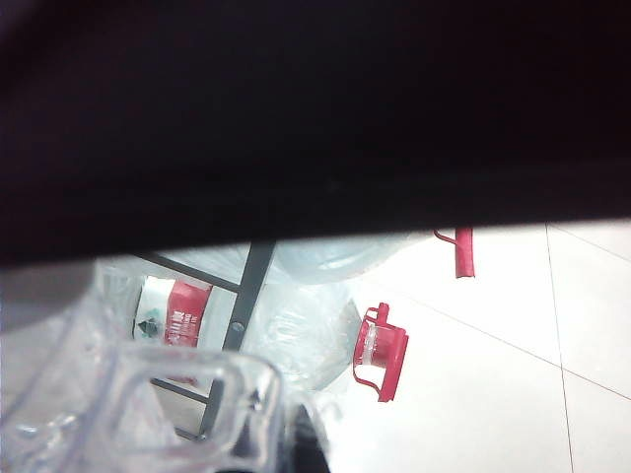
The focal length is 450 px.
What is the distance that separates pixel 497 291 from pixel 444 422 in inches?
17.92

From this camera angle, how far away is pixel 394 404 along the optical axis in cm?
91.3

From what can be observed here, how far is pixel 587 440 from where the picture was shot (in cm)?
98.9

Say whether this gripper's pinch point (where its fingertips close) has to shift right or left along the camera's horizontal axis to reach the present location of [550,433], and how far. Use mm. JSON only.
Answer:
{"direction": "right", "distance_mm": 500}

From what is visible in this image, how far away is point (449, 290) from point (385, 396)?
0.621 m

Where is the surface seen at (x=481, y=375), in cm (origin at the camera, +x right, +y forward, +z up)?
(36.0, 102.5, -31.6)

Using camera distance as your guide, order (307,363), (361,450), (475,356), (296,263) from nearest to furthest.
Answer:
(296,263), (307,363), (361,450), (475,356)

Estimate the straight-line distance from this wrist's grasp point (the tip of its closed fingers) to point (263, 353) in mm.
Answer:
533

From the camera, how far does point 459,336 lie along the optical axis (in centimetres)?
108.5

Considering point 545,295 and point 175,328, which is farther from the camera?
point 545,295

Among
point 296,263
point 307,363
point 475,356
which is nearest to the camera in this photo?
point 296,263

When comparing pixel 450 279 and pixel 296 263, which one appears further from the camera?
pixel 450 279

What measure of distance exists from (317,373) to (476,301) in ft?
2.249

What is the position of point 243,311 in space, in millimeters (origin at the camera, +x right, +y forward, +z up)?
(-80, 443, -74)

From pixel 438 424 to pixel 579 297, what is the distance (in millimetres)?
693

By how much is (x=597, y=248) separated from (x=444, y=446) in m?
1.026

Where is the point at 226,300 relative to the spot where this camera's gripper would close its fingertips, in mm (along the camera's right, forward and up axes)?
(-123, 509, -46)

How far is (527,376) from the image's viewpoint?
106.2 cm

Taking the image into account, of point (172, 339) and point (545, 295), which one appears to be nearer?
point (172, 339)

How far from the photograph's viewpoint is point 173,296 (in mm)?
640

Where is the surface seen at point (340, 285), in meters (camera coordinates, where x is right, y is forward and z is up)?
(0.025, 0.675, -0.072)

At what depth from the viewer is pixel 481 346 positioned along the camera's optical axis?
108.3cm

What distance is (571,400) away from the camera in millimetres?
1051

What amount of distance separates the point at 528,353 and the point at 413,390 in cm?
36.1

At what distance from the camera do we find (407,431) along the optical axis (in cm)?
88.2

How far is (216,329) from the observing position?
62.7cm
